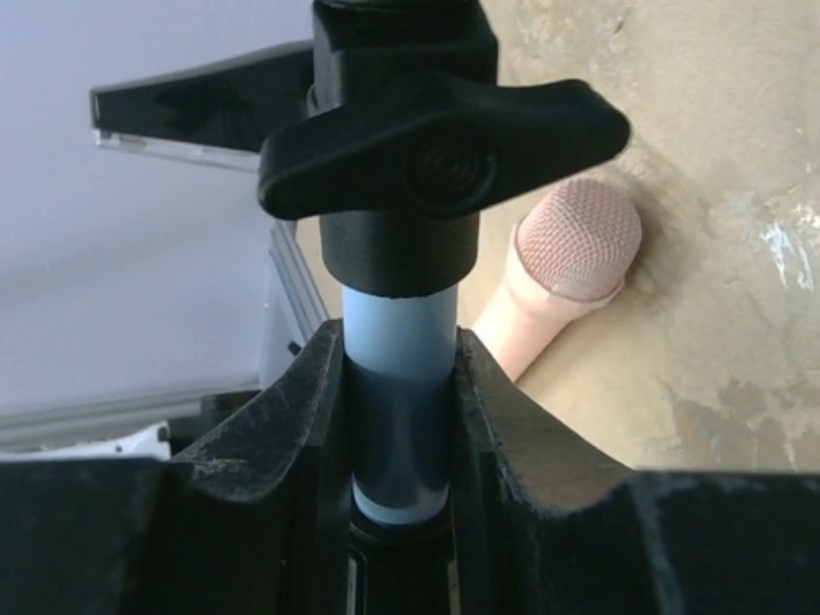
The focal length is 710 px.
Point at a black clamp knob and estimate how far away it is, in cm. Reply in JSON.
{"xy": [437, 148], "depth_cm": 8.3}
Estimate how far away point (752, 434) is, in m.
0.245
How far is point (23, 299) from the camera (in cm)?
76.1
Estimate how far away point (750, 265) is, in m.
0.241
